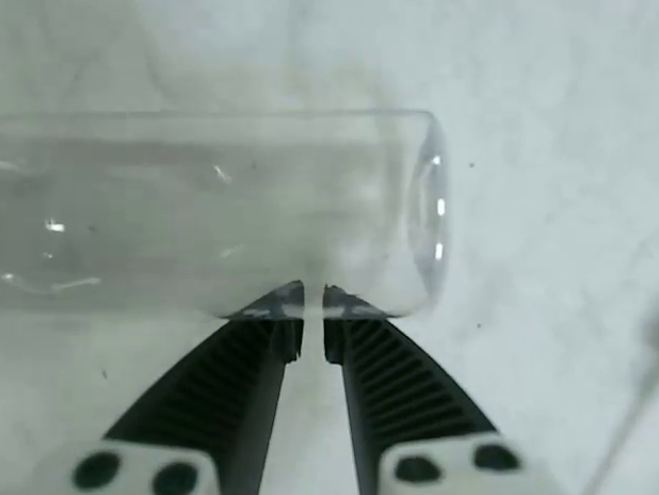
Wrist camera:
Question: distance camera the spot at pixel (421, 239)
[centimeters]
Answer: About 12.4 centimeters.

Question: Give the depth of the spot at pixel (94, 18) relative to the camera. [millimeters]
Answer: About 110 millimeters.

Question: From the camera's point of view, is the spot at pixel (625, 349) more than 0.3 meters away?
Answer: Nope.

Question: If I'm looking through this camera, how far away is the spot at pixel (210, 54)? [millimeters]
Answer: About 112 millimeters.

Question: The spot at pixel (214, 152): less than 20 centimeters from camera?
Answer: Yep.

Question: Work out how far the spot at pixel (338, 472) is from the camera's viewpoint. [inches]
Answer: About 5.8 inches.

